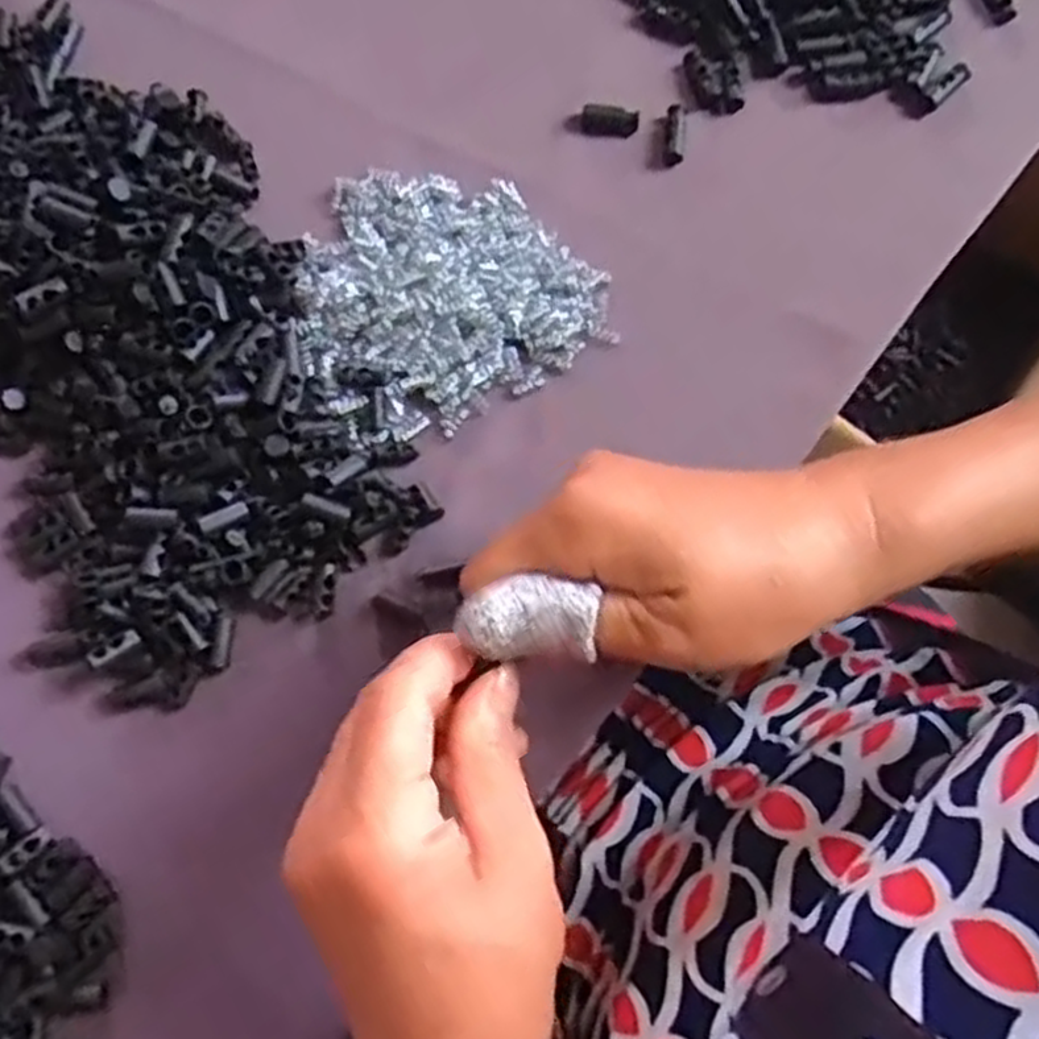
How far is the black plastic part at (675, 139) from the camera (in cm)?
40.1
